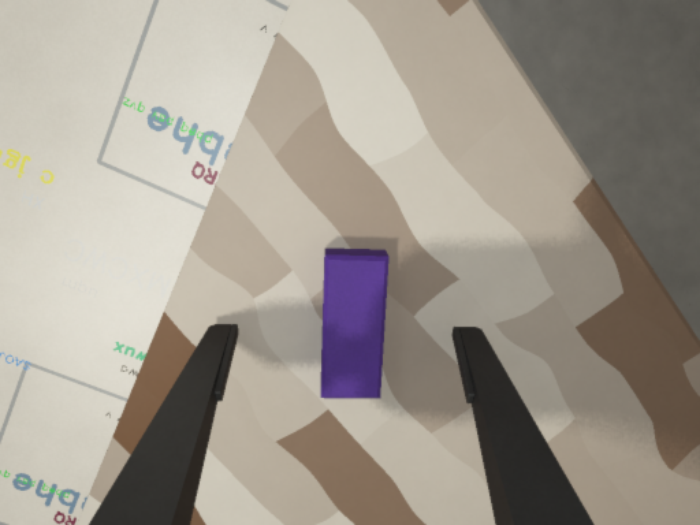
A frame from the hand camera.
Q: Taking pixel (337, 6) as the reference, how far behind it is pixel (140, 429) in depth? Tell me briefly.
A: 3.1 centimetres farther.
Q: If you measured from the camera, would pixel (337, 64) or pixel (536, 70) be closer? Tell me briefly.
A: Pixel (337, 64) is nearer.
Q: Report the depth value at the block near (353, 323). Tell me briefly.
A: It's 17.2 centimetres away.
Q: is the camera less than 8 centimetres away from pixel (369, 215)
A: no
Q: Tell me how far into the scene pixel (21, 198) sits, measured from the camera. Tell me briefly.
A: It's 16.8 centimetres away.
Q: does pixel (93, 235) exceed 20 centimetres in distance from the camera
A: no
